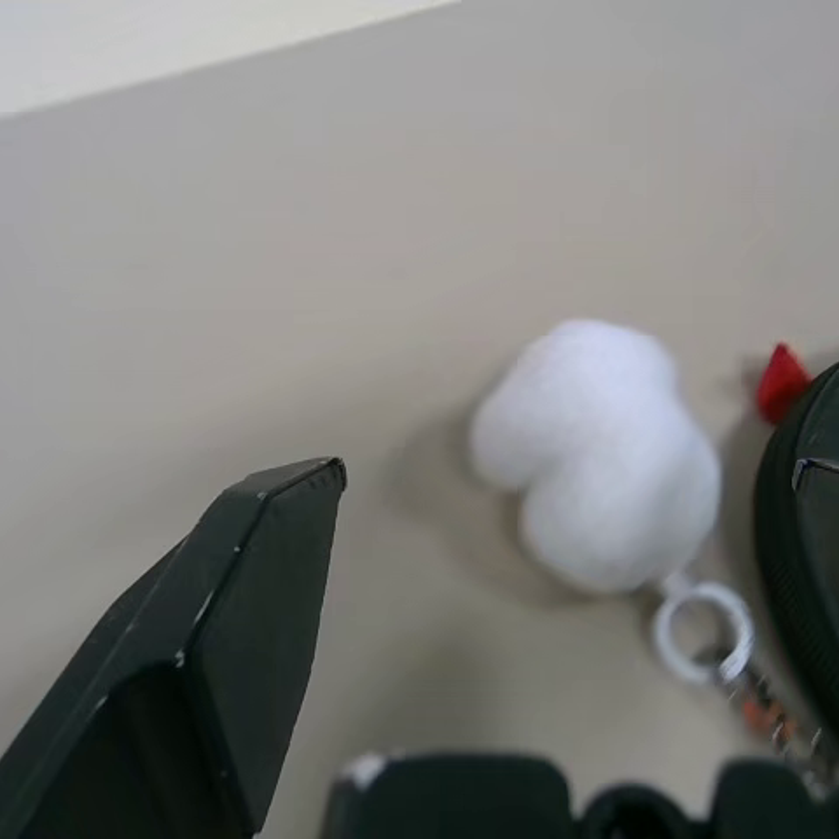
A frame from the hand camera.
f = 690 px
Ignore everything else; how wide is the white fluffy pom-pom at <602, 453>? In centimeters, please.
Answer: Probably around 4.9 cm.
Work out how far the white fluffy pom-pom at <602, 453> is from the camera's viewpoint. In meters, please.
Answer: Close to 0.156 m.
